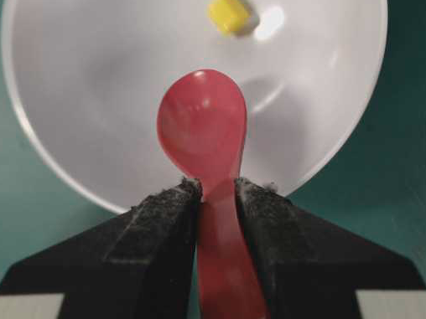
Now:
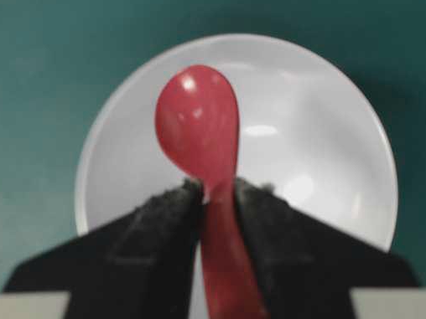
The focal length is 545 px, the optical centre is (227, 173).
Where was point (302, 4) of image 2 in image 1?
out of view
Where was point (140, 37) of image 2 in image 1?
out of view
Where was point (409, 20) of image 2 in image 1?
out of view
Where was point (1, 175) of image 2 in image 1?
out of view
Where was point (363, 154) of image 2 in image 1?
out of view
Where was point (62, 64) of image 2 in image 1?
out of view
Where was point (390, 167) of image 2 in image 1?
out of view
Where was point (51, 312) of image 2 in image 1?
on the gripper
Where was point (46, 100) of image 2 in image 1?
out of view
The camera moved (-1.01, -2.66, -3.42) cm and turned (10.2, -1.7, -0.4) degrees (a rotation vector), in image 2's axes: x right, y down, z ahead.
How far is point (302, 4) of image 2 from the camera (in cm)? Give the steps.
In image 1: out of view, so can't triangulate
Depth ≈ 31.6 cm
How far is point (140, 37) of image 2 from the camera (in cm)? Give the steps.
In image 1: out of view, so can't triangulate
Depth ≈ 34.0 cm
